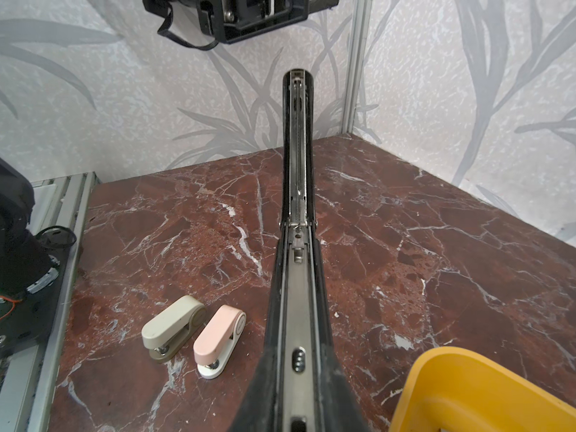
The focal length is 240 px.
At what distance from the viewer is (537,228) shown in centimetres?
45.5

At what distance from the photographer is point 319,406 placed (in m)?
0.061

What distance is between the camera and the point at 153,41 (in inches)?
20.38

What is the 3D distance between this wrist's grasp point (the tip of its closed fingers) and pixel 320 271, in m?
0.032

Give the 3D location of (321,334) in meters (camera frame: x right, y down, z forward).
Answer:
(0.011, 0.036, 0.078)

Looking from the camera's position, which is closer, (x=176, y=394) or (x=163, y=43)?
(x=176, y=394)

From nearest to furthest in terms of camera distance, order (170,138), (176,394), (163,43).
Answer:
(176,394)
(163,43)
(170,138)

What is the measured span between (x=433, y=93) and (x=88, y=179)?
817mm

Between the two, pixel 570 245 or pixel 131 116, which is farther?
pixel 131 116

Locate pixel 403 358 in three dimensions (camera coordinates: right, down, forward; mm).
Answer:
(125, 145, 259)

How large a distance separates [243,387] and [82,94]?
60.7 centimetres

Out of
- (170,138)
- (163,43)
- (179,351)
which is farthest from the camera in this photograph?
(170,138)

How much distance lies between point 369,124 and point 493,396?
0.701 m

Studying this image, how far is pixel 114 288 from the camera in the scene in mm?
333

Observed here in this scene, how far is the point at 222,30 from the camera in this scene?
8.59 inches

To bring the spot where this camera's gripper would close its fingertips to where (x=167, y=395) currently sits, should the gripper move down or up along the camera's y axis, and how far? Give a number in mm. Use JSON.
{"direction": "down", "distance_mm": 111}

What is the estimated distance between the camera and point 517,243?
0.393m

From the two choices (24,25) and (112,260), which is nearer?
(112,260)

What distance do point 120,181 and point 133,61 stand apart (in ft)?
0.784

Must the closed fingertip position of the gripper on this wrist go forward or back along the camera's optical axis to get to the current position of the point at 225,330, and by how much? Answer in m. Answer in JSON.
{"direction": "forward", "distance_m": 0.155}

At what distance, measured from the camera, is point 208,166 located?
0.606 metres

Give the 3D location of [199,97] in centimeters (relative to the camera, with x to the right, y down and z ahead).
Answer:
(-21.6, -27.2, 60.7)

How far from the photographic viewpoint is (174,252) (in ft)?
1.257

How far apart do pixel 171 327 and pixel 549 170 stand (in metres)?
0.638

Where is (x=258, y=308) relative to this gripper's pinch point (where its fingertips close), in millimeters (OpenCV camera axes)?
(-39, 58, 215)

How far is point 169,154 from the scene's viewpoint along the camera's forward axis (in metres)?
0.642

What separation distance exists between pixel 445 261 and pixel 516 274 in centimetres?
9.6
